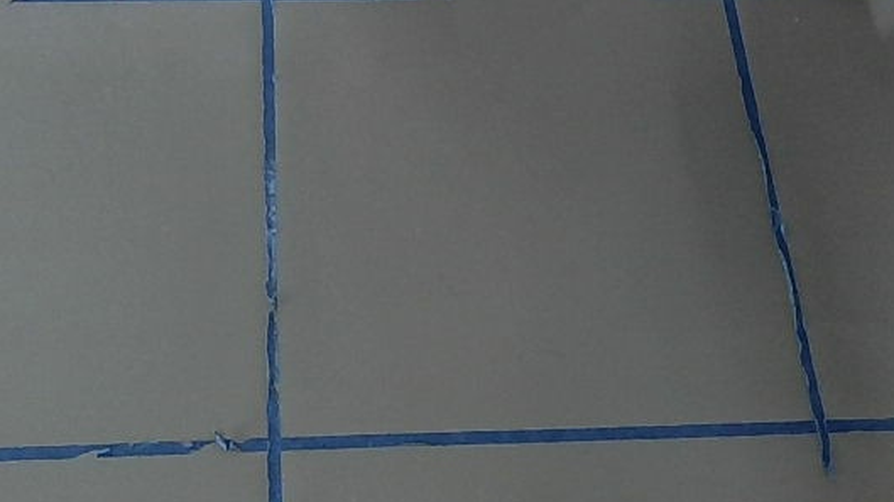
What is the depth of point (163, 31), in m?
0.977
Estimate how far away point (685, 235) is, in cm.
92.2
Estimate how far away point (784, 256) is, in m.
0.917
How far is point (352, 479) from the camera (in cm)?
82.6
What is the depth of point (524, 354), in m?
0.872
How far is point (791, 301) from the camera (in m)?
0.900
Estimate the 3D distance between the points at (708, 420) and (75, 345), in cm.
46.5
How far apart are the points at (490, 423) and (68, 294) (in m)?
0.328
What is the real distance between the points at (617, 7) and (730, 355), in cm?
32.7
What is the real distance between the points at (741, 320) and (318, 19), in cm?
42.2
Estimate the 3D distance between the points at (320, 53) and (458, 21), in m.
0.123
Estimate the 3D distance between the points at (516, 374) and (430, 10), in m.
0.336
